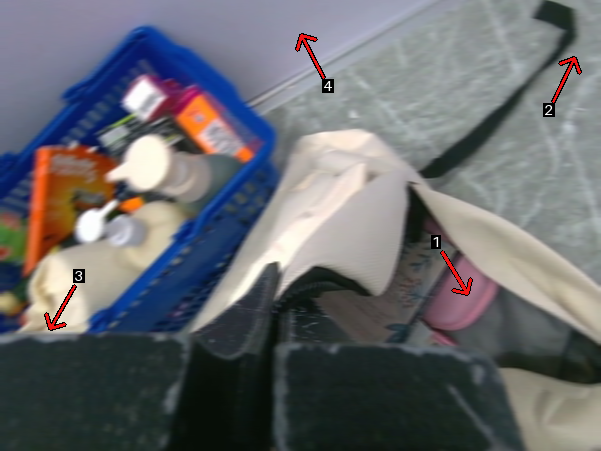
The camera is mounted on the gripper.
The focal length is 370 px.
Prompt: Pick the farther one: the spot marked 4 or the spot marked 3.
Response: the spot marked 4

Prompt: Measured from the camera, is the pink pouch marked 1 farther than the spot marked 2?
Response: no

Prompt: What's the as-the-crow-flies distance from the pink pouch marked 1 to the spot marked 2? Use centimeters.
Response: approximately 41.3 centimeters

